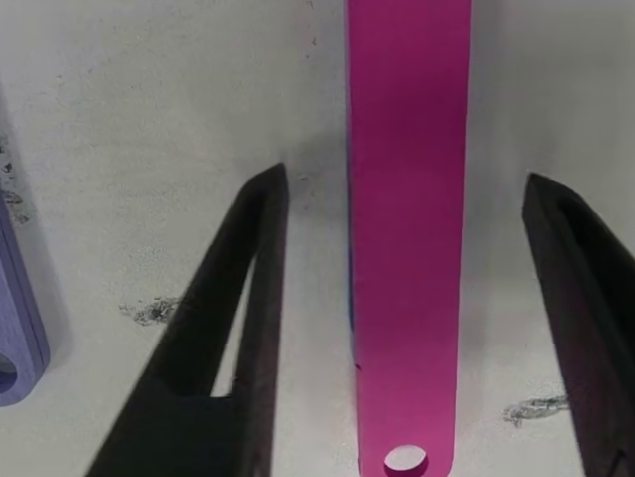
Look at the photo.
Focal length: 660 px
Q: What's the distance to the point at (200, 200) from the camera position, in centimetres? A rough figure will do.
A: 13 centimetres.
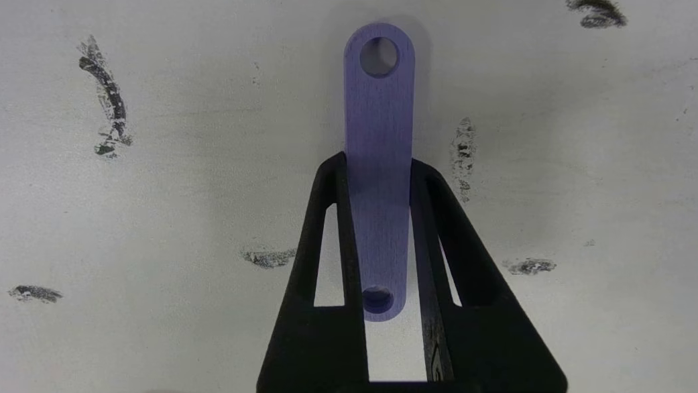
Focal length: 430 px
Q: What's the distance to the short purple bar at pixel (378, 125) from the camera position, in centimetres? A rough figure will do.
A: 11 centimetres.
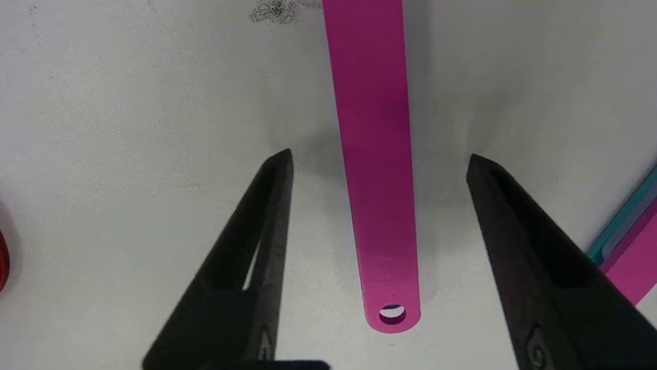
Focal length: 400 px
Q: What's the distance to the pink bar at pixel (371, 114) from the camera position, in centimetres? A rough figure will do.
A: 11 centimetres.
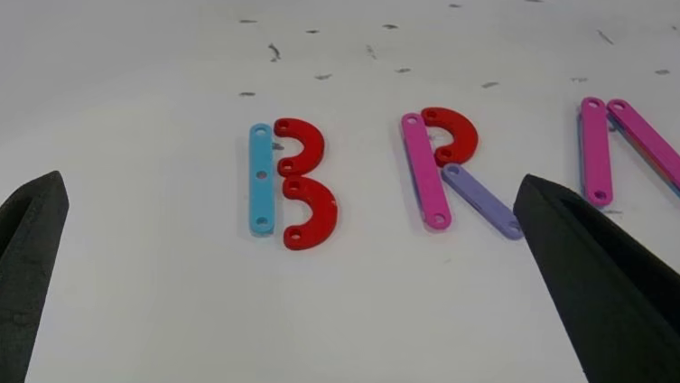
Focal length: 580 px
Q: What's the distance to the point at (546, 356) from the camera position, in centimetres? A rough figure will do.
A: 42 centimetres.
